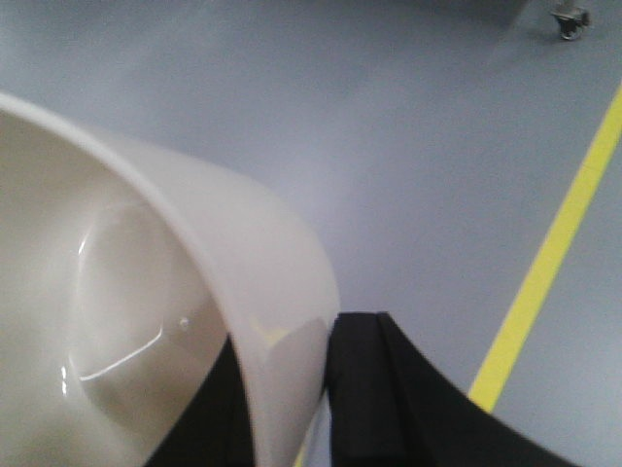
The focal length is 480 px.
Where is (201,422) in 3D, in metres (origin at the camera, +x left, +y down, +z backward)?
(0.018, 0.033, -0.079)

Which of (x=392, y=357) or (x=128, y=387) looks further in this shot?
(x=128, y=387)

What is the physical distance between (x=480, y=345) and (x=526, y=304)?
152 mm

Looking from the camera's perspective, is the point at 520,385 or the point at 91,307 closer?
the point at 91,307

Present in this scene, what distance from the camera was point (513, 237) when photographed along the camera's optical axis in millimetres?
1252

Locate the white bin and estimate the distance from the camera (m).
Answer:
[147,291], 0.179 m

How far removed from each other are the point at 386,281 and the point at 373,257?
0.249 feet

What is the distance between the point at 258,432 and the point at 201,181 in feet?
0.199

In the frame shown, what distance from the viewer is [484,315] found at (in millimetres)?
1179

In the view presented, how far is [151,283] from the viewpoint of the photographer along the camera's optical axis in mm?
179

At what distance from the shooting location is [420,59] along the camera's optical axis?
61.29 inches

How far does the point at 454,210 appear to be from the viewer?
130.7 cm

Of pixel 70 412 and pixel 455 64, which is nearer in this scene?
pixel 70 412

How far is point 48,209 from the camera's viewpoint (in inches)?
6.47

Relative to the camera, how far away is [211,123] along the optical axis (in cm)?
163.8

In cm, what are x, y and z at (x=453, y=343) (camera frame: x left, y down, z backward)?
(-34.4, 30.4, -116.3)

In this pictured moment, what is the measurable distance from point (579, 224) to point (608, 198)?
108 millimetres

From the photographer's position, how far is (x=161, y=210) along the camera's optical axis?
0.089 meters
